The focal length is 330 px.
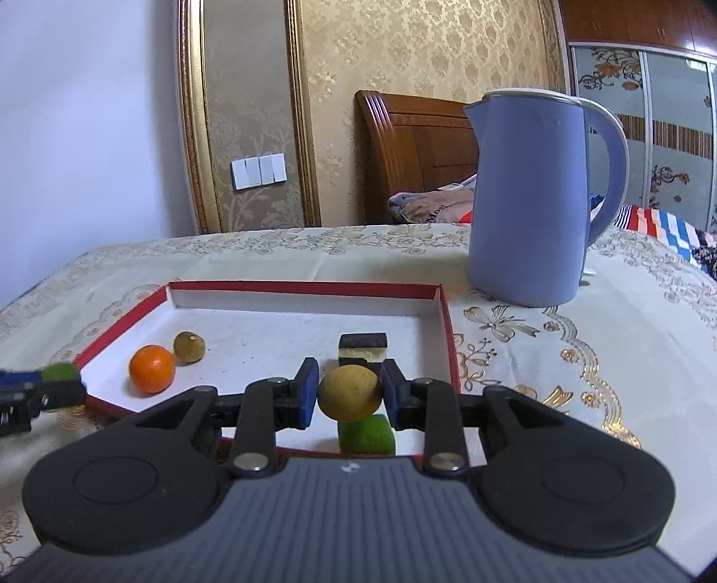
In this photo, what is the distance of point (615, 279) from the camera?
1.173 ft

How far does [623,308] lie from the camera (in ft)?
0.958

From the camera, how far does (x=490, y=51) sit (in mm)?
1490

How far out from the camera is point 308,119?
99.4cm

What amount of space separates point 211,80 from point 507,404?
104.5 cm

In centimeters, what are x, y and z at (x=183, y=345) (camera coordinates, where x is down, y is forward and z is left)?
(5.5, 27.0, 14.7)

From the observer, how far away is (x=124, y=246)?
69.6 centimetres

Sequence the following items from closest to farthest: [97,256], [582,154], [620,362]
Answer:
1. [620,362]
2. [582,154]
3. [97,256]

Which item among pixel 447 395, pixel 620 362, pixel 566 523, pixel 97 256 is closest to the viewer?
pixel 566 523

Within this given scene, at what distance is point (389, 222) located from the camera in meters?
1.190

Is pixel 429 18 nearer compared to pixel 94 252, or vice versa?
pixel 94 252

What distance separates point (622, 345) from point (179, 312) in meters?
0.484

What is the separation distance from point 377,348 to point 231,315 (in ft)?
0.618

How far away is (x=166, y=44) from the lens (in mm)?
721

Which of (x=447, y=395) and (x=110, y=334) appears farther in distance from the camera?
(x=110, y=334)

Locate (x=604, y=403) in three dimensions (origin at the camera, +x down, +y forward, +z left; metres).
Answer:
(0.091, 0.186, -0.194)

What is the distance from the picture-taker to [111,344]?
27.5 cm

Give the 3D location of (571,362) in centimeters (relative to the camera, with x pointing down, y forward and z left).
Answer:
(6.7, 23.4, -19.1)

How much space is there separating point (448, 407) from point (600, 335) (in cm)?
28.7

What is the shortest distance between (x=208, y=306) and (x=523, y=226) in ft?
1.176

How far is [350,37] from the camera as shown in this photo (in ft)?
3.368

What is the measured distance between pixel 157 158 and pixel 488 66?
1769 mm

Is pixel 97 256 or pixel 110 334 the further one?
pixel 97 256
